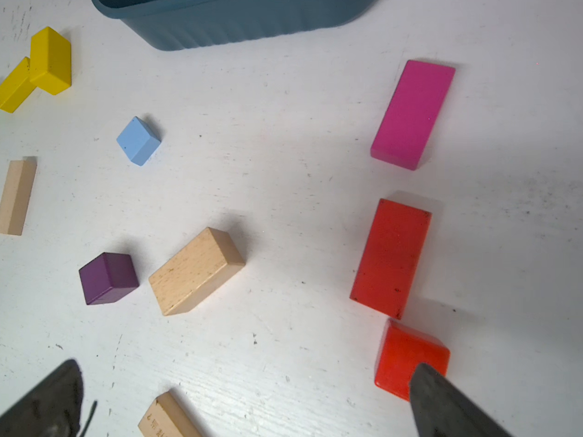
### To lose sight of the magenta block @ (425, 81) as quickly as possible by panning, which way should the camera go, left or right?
left

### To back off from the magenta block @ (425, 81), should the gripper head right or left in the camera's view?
left

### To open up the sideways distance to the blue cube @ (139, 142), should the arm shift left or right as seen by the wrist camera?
right

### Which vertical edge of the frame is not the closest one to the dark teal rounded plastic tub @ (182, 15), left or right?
right

